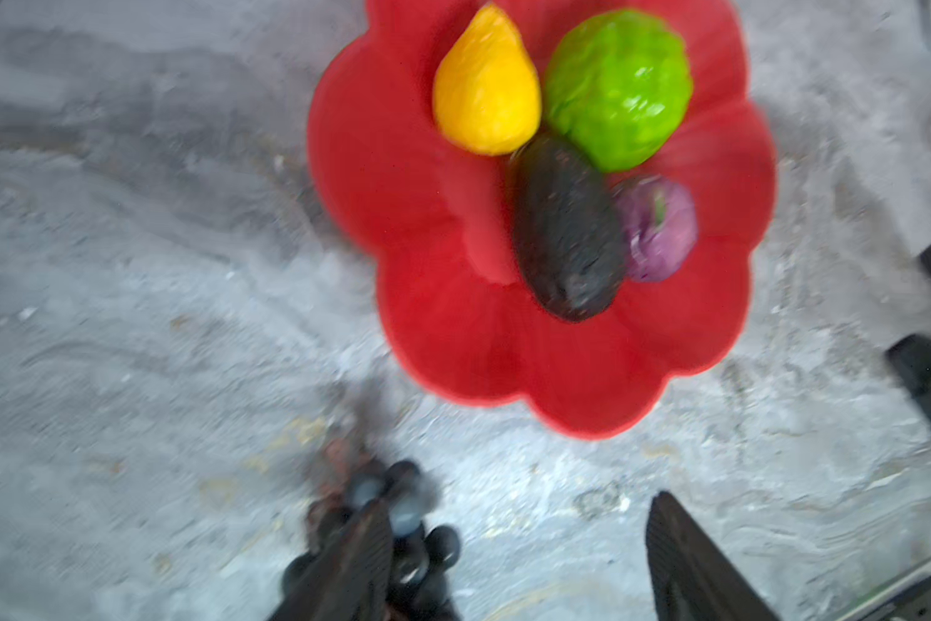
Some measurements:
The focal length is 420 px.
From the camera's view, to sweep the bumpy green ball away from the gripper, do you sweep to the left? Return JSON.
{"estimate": "no"}
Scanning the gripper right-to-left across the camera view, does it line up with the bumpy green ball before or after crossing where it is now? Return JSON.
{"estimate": "before"}
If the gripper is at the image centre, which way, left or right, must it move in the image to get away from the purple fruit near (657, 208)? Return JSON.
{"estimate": "left"}
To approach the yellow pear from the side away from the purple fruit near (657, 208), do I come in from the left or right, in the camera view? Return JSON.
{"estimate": "left"}
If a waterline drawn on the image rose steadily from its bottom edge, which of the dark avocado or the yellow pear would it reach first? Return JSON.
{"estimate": "the dark avocado"}
